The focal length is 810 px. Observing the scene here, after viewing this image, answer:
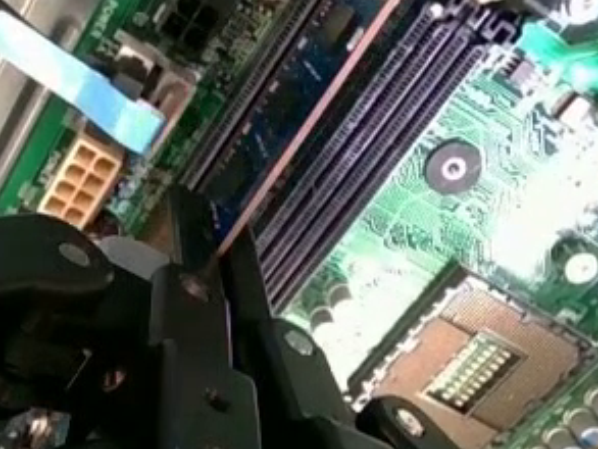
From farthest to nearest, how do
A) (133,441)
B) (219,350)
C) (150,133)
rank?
1. (150,133)
2. (219,350)
3. (133,441)

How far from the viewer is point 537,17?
0.481ft

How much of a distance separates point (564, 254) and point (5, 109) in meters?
0.128

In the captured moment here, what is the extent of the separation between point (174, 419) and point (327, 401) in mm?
36

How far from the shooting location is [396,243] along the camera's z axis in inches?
7.26

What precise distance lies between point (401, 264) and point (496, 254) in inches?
0.83

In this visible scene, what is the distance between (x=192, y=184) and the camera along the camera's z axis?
0.545ft

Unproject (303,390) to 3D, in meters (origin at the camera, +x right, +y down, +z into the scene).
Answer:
(0.000, 0.023, 0.114)

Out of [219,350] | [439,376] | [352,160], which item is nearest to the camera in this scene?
[219,350]

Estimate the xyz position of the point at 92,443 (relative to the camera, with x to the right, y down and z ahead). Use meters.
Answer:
(-0.023, 0.024, 0.086)

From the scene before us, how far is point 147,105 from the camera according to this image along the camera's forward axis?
14.3 centimetres

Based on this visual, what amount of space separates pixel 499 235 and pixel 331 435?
9.9 centimetres

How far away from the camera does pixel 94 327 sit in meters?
0.106

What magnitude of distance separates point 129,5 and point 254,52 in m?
0.026

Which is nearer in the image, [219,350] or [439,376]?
[219,350]

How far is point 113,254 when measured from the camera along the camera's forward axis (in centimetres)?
12.6

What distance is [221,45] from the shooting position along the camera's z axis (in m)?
0.159

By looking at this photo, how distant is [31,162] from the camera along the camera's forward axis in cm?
16.5

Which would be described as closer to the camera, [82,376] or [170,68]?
[82,376]

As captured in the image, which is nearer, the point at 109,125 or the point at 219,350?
the point at 219,350

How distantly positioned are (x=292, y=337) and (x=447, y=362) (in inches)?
3.15

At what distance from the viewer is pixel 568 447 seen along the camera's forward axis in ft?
0.683

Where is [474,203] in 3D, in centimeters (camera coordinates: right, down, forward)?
(3.7, -0.4, 18.2)
